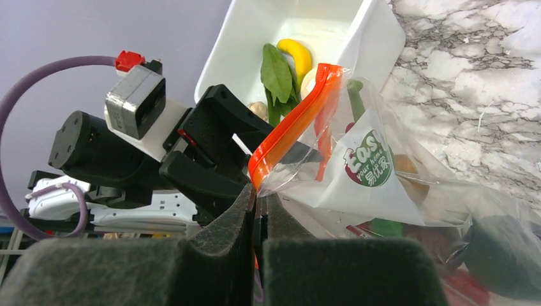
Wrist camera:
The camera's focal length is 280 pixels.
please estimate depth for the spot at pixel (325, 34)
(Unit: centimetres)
It's about 59 centimetres away.
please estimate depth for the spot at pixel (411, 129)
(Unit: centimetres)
It's about 41 centimetres away.
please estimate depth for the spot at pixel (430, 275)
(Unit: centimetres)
It's about 3 centimetres away.
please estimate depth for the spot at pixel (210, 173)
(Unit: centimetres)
It's about 23 centimetres away.
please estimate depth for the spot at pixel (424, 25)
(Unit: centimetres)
It's about 43 centimetres away.
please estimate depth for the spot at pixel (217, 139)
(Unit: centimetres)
It's about 26 centimetres away.
